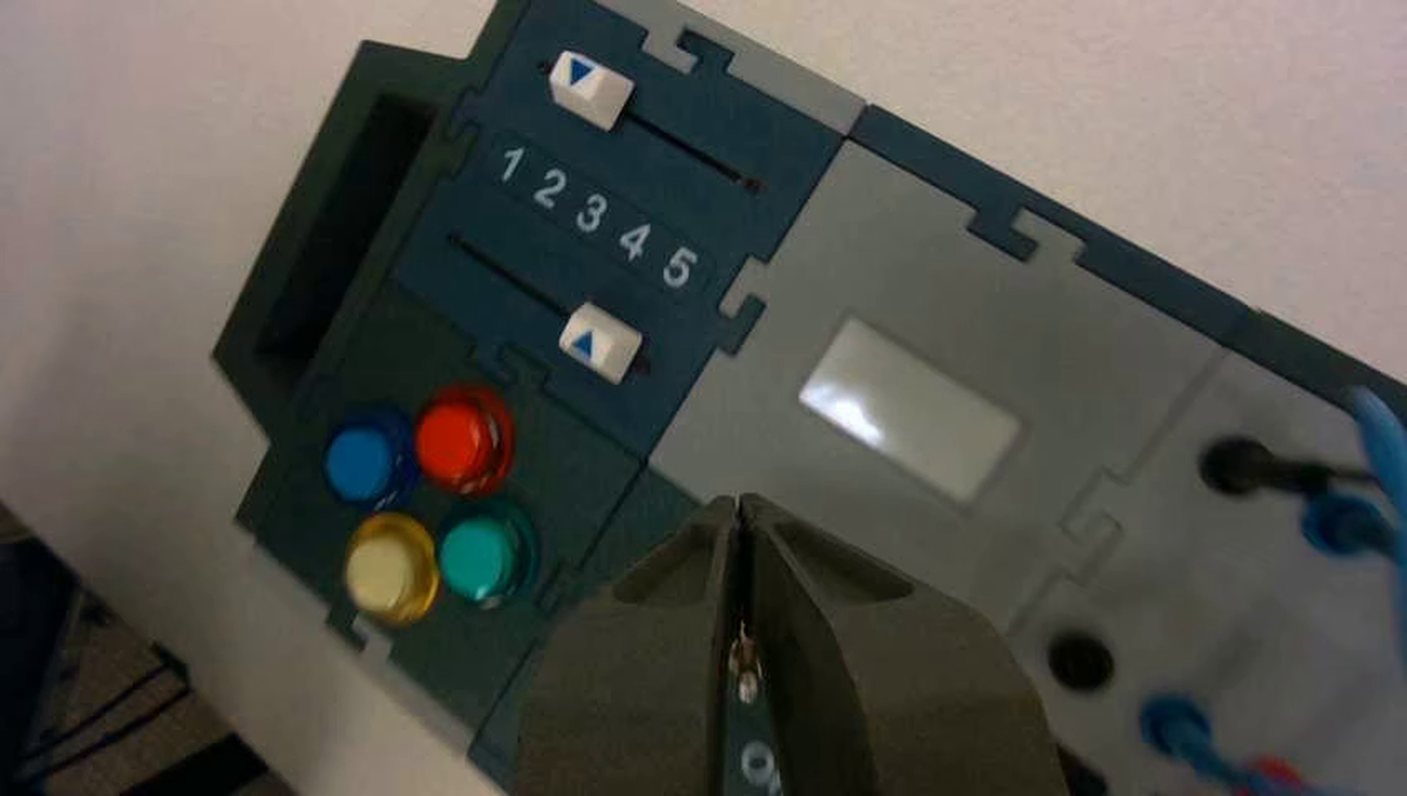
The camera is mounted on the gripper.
Operator: How wide does the bottom slider @ 599,342 measure in cm?
Robot: 1.9cm
